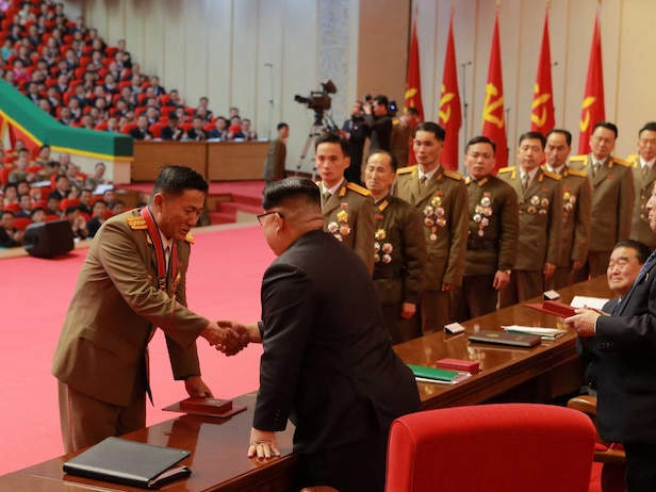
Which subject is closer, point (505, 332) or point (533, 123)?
point (505, 332)

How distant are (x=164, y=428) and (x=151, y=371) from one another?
2.23 m

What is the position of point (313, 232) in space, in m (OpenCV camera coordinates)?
(-0.03, -0.03, 2.27)

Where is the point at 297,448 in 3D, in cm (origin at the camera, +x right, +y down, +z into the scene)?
(-7, 46, 228)

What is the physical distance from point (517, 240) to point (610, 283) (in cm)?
148

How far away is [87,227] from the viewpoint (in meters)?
9.15

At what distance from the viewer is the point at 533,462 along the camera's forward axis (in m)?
1.76

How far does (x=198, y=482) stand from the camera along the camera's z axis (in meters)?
2.11

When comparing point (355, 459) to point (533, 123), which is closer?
point (355, 459)

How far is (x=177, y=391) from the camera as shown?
443 cm

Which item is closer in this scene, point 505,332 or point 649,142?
point 505,332

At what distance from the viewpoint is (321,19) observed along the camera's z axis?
13.1 metres

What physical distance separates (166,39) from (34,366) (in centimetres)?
1168

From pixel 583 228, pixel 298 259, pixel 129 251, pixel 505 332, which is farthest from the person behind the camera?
pixel 583 228

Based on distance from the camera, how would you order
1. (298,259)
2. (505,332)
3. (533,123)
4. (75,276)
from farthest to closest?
(533,123) → (75,276) → (505,332) → (298,259)

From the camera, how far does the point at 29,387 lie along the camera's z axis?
14.6 ft

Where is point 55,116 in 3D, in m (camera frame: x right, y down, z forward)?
(-3.92, -1.87, 14.47)

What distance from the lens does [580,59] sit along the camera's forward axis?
37.1ft

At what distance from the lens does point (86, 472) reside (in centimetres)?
210

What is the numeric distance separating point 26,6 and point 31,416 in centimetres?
1362

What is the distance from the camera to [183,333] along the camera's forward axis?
108 inches

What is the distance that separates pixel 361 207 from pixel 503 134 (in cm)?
677

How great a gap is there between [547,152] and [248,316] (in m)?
1.94
